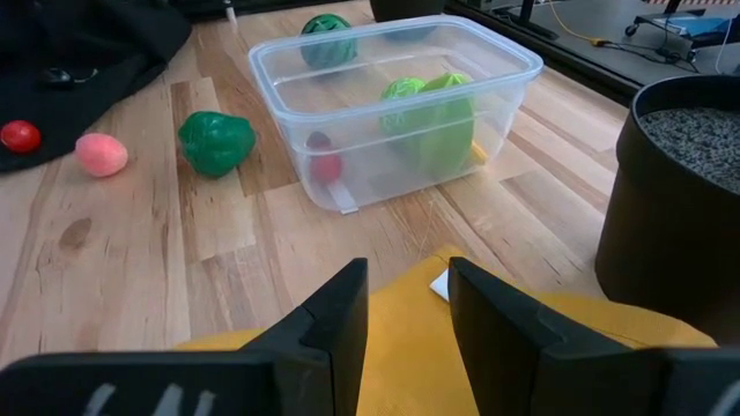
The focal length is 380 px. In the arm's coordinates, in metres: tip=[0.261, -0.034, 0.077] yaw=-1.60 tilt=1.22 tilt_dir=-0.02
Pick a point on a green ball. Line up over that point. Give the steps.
Green ball: at (325, 56)
Where the gripper would land: (404, 399)
Gap right in the image: about -0.048 m
Gap up in the image: about 0.226 m
Image right, in the arm's axes = (cos(yaw), sin(yaw)) = (cos(-1.60), sin(-1.60)) = (-0.029, -1.000)
Image up, in the arm's axes = (-sin(yaw), cos(yaw)) = (1.000, -0.029)
Move = gap right * image right + gap up * image up = -0.048 * (-0.029, -1.000) + 0.226 * (1.000, -0.029) = (0.227, 0.041) m
Goal = tip + move = (0.261, -0.034) + (0.227, 0.041) = (0.488, 0.007) m
Length of the move = sqrt(0.227^2 + 0.041^2) = 0.231 m
Lined up before the move (within 0.02 m)? 0.231 >= 0.02, so no
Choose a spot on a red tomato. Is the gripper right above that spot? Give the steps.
Red tomato: at (19, 133)
Where the gripper would land: (404, 399)
Gap right in the image: about -0.295 m
Gap up in the image: about 0.196 m
Image right, in the arm's axes = (cos(yaw), sin(yaw)) = (cos(-1.60), sin(-1.60)) = (-0.029, -1.000)
Image up, in the arm's axes = (-sin(yaw), cos(yaw)) = (1.000, -0.029)
Move = gap right * image right + gap up * image up = -0.295 * (-0.029, -1.000) + 0.196 * (1.000, -0.029) = (0.205, 0.289) m
Goal = tip + move = (0.261, -0.034) + (0.205, 0.289) = (0.466, 0.255) m
Length of the move = sqrt(0.205^2 + 0.289^2) = 0.354 m
Lined up (within 0.02 m)? 0.354 >= 0.02, so no
